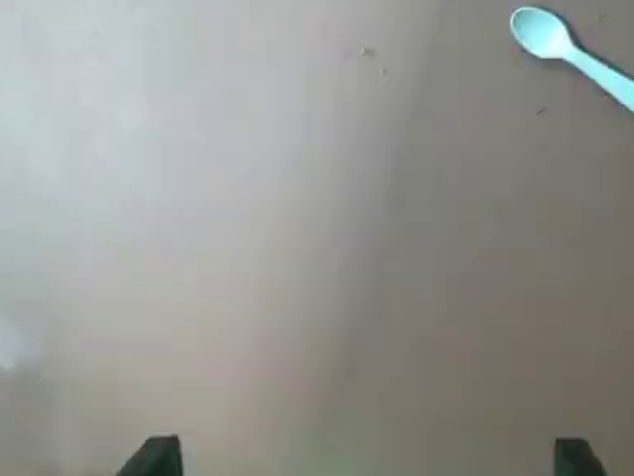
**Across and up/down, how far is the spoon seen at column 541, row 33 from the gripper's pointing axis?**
11.6 cm to the right / 16.8 cm up

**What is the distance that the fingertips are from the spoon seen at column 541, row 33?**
43.3 cm

